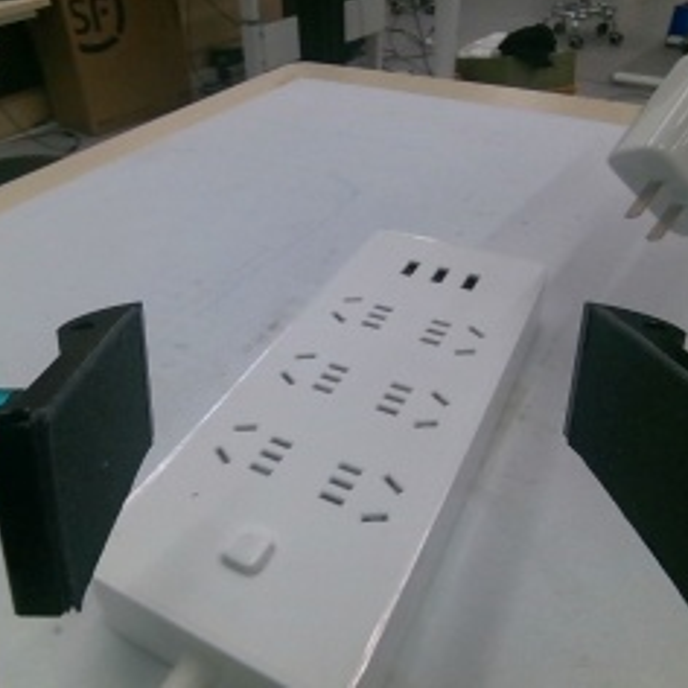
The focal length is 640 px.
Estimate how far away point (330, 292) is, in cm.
27.8
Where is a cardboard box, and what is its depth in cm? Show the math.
Pixel: (109, 33)
Endpoints: (44, 68), (181, 41)
Size in the image = √((181 - 44)² + (68 - 41)²) = 140 px
True size ≈ 57.1 cm
Depth = focal length · true size / size in the image = 640 · 57.1 / 140 = 261.0 cm
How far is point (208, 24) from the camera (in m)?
2.80
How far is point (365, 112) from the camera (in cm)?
55.1
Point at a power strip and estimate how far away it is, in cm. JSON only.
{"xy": [275, 549], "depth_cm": 17.7}
